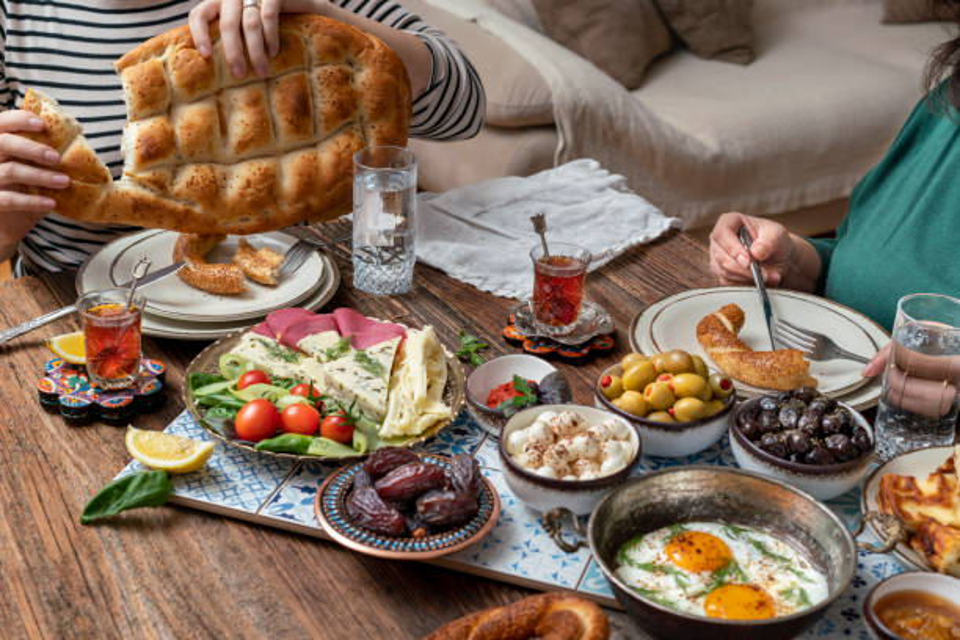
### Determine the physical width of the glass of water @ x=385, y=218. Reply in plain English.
About 0.06 m.

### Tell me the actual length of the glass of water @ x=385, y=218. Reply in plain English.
0.14 m.

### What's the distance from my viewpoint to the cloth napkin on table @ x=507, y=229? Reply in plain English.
About 1.59 m from the camera.

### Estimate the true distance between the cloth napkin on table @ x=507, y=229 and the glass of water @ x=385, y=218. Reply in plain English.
Straight line: 0.19 m.

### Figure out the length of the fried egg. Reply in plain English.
Roughly 0.15 m.

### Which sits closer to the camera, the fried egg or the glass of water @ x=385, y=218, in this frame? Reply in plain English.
Should be the fried egg.

